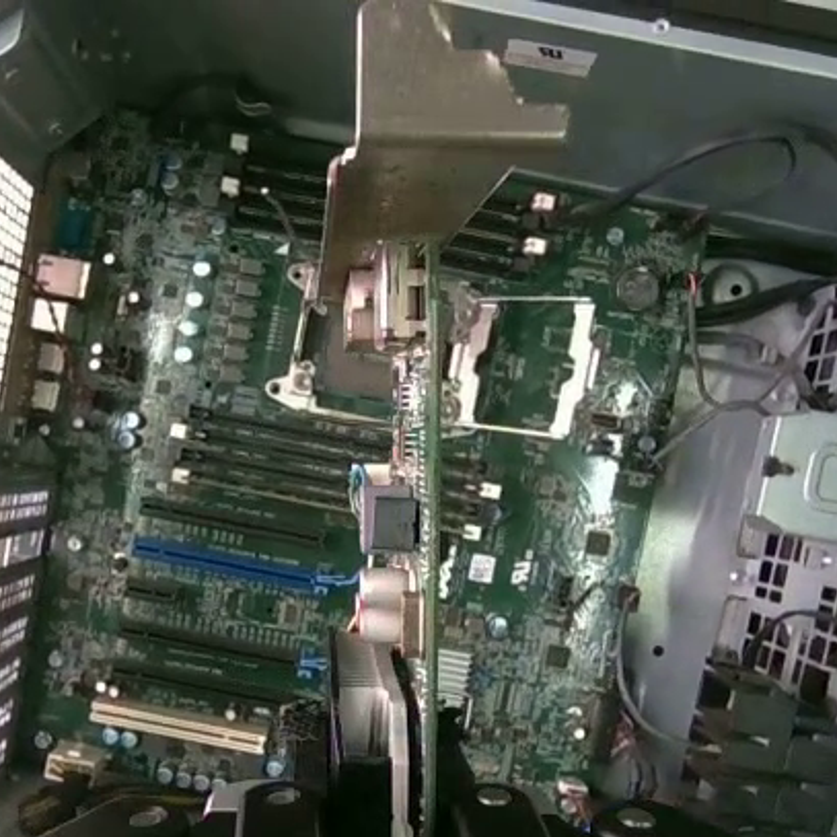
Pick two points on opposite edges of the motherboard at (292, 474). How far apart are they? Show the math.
Actual span ≈ 29.8 cm
Opposite edges: (28, 437), (643, 523)
Span in the image = sqrt((643 - 28)^2 + (523 - 437)^2) = 621 px
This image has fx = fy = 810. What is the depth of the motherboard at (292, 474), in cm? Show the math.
Depth = focal length * actual span / span in the image = 810 * 29.8 / 621 = 38.9 cm
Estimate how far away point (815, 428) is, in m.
0.309
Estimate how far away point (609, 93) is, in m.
0.293
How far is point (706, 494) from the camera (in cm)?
40.5
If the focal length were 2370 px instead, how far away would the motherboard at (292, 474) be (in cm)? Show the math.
Depth = focal length * actual span / span in the image = 2370 * 29.8 / 621 = 113.7 cm
